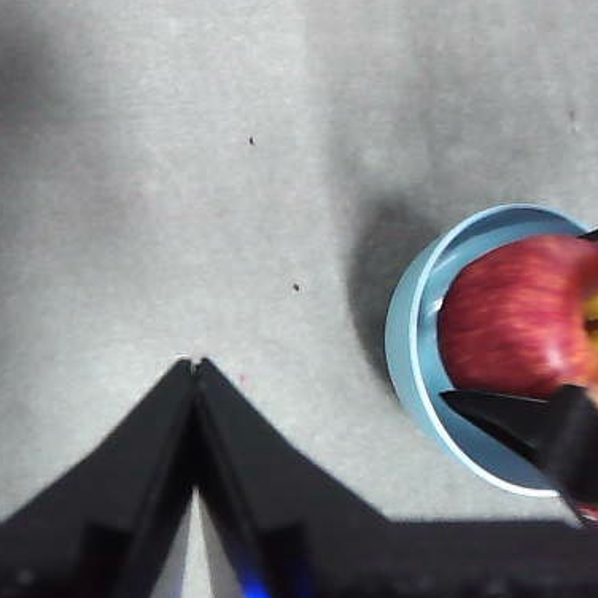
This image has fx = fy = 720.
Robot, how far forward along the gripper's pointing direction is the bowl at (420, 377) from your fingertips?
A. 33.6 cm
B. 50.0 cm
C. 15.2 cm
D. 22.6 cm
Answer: C.
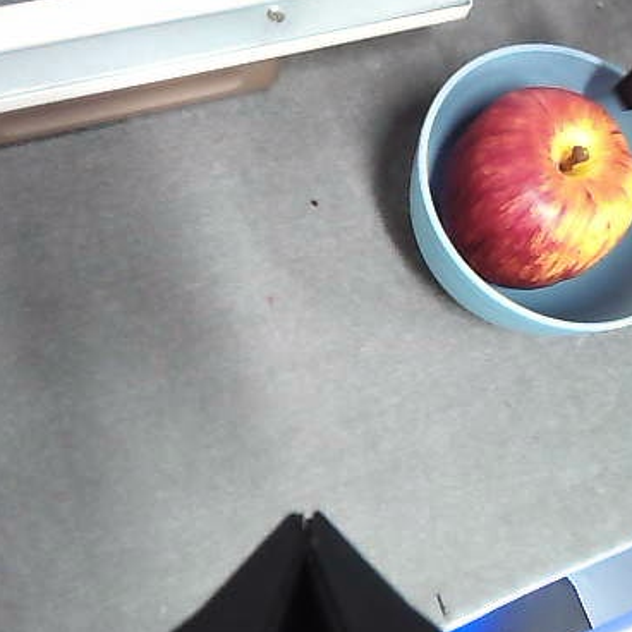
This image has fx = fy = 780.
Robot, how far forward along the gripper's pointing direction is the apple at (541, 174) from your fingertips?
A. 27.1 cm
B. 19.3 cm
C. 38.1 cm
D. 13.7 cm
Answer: B.
